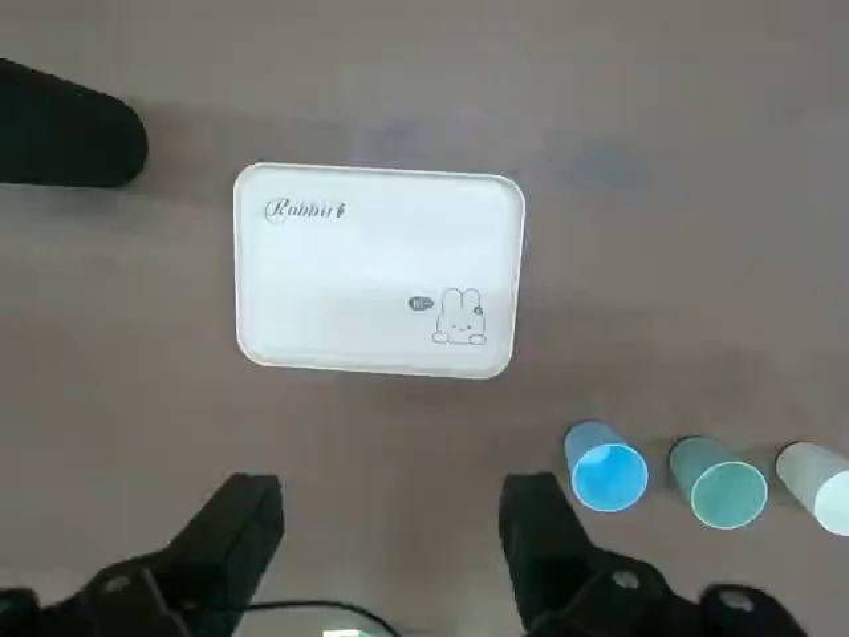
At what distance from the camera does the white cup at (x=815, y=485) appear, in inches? ~20.6 inches
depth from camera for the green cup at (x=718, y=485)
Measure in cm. ~55.6 centimetres
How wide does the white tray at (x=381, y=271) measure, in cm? ~31.1 centimetres
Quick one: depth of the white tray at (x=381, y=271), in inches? ~22.1 inches
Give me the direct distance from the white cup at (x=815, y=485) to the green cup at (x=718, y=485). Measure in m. ~0.088 metres
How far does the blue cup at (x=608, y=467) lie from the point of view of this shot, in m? ~0.577 metres
